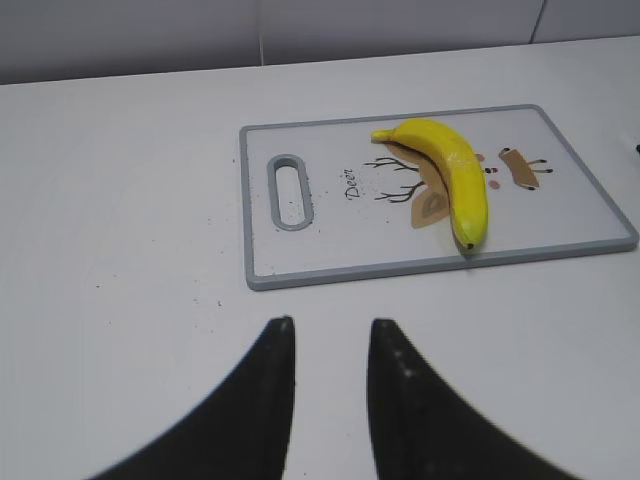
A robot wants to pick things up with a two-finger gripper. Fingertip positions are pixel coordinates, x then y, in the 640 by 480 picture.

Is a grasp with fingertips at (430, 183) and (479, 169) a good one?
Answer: Yes

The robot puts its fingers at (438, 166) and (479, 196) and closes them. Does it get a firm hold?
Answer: No

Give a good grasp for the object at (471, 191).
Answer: [[419, 185], [492, 169]]

